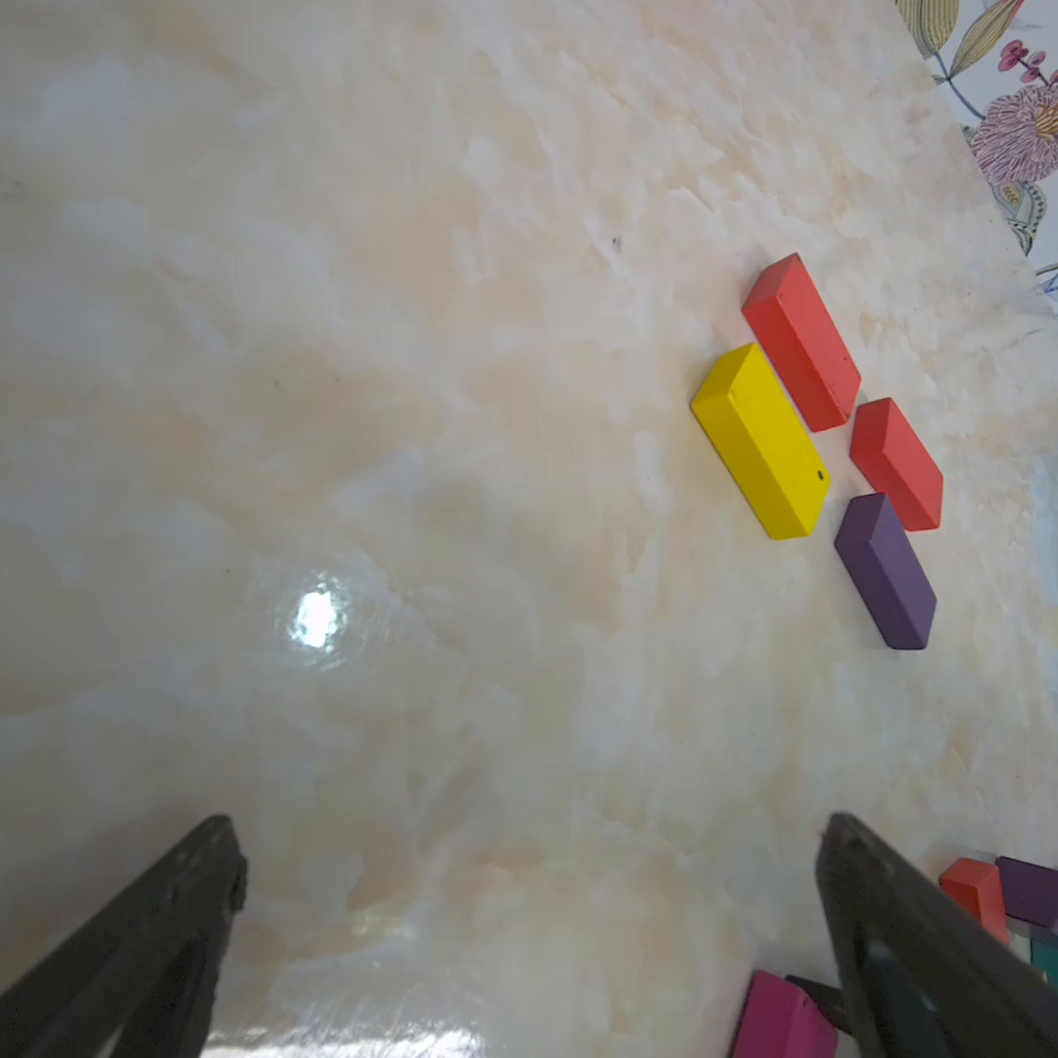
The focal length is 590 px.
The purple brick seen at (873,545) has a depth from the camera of 237 mm.
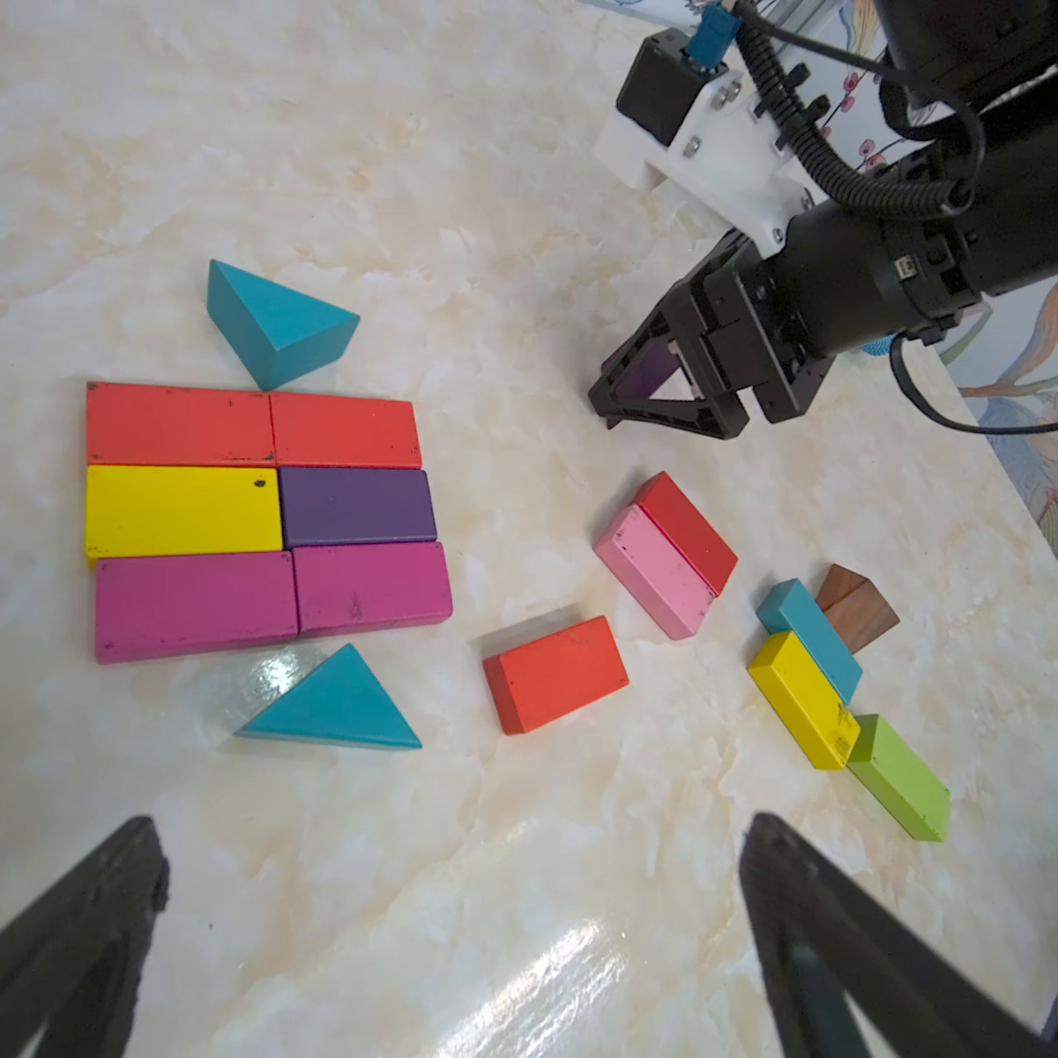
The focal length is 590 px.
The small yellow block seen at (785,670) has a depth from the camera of 302 mm.
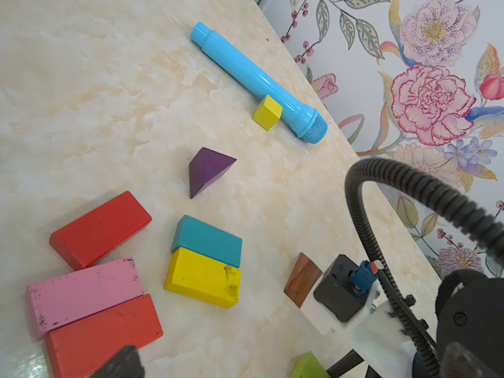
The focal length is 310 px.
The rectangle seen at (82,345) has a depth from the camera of 184 mm.
